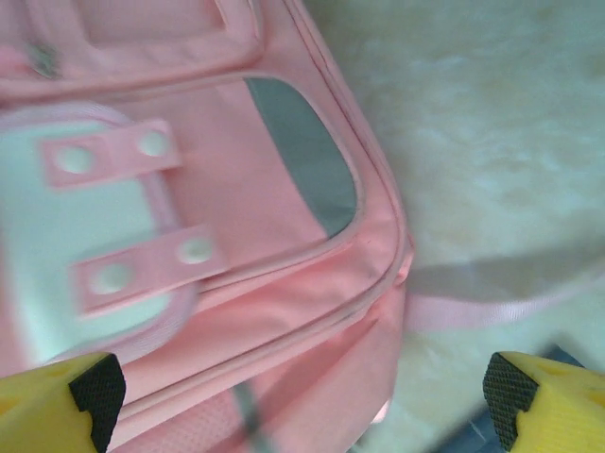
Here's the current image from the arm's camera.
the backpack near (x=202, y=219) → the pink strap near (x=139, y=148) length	4.3 centimeters
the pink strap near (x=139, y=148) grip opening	2.2 centimeters
